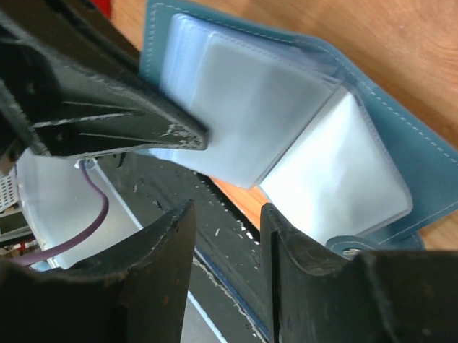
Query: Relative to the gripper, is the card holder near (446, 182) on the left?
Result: no
